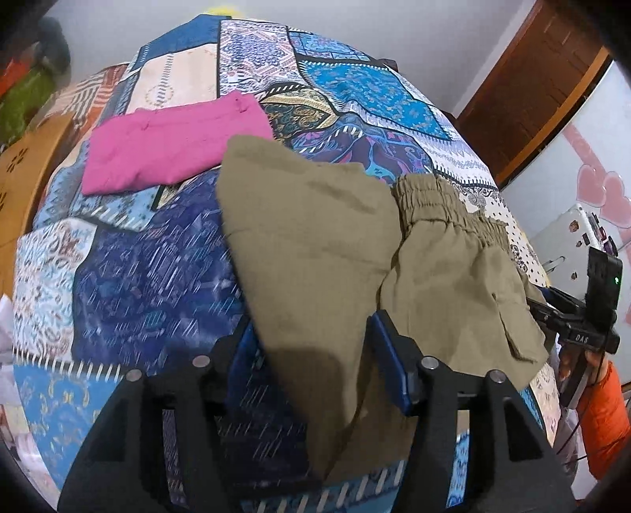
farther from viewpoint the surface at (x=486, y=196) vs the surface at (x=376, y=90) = surface at (x=376, y=90)
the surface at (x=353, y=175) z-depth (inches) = 6.6
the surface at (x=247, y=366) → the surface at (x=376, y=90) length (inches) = 19.1
